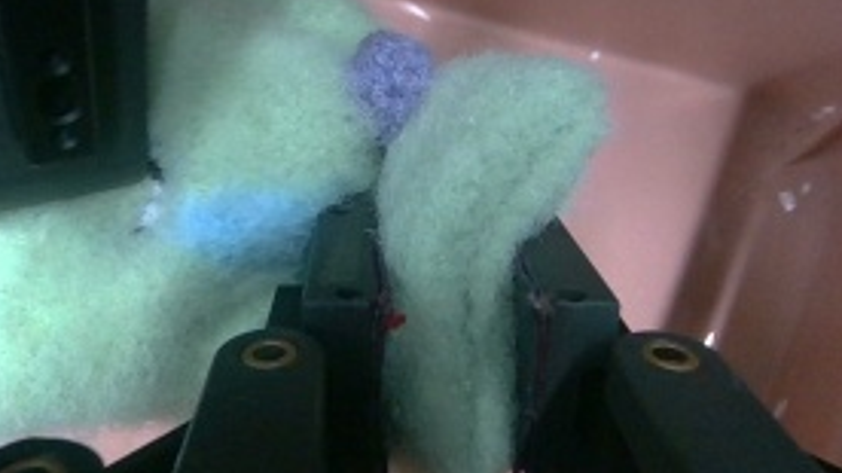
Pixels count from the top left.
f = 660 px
[request] Tell me how far into the scene the purple pompom near <388, 77> sits, measured from the camera. Round it. Answer in a sentence.
[reply] The depth is 0.09 metres.
